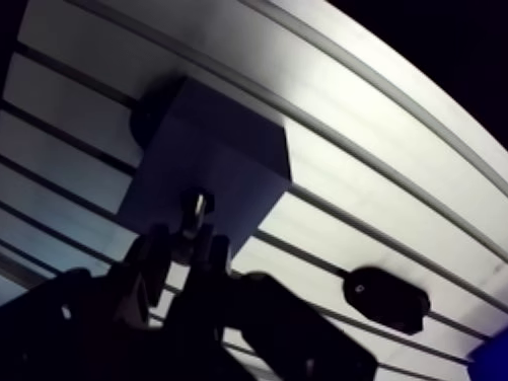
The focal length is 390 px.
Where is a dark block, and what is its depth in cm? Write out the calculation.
Pixel: (213, 146)
Opposite edges: (144, 152), (290, 177)
Span in pixels = √((290 − 144)² + (177 − 152)²) = 148 px
Physical span ≈ 7.7 cm
Depth = focal length × physical span ÷ span in pixels = 390 × 7.7 ÷ 148 = 20.3 cm
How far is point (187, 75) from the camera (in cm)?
24.1
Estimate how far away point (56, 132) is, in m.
0.27
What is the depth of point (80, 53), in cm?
23.0
